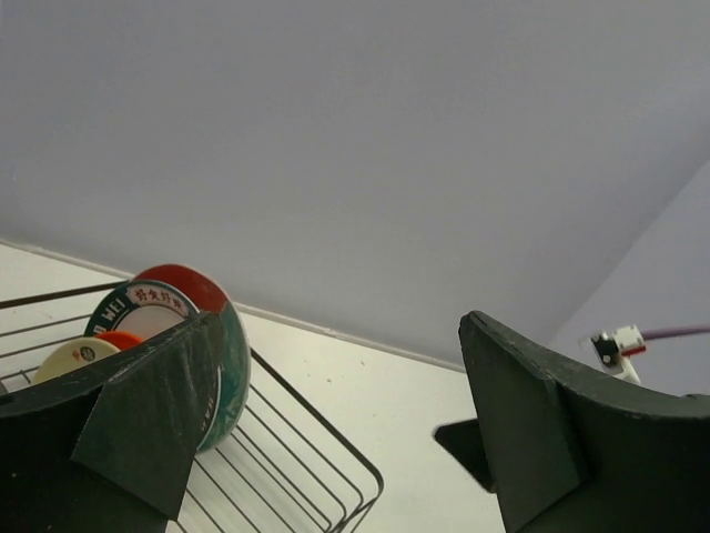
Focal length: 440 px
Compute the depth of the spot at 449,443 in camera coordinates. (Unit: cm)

36

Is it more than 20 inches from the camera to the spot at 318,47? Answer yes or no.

yes

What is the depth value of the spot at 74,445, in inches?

3

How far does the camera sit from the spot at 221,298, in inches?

18

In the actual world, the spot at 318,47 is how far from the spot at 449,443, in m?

0.56

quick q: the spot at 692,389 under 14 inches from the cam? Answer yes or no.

no

